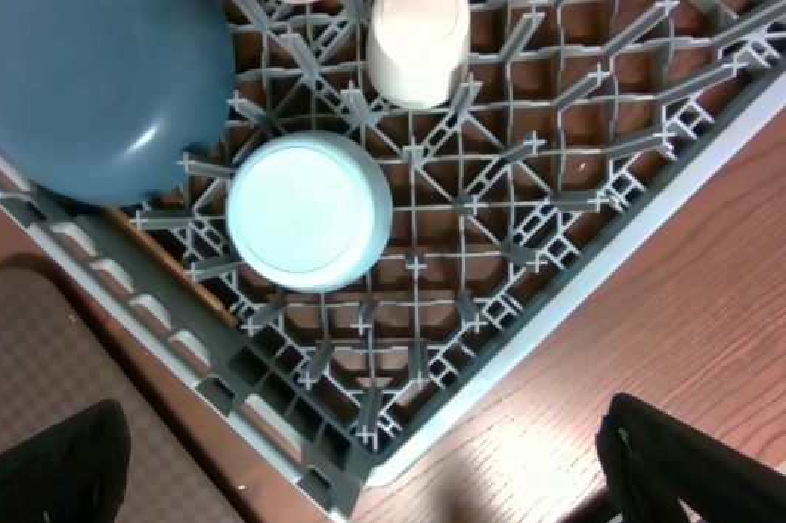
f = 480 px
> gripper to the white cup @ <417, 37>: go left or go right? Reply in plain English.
For the white cup @ <417, 37>, it's right.
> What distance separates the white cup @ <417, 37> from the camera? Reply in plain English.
I'd say 28.1cm.
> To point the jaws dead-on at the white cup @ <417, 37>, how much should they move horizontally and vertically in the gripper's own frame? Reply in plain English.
Move 3.4cm right and 7.6cm up.
